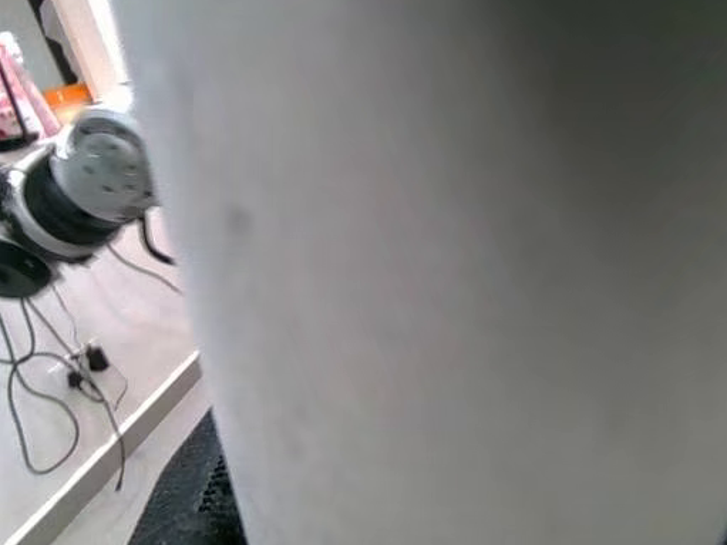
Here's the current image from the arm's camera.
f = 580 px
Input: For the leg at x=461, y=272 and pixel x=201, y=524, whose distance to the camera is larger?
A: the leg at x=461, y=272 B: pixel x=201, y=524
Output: B
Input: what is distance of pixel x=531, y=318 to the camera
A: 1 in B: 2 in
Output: B
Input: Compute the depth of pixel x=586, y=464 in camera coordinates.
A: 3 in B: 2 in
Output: B
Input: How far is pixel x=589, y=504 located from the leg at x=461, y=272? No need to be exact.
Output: 1 in
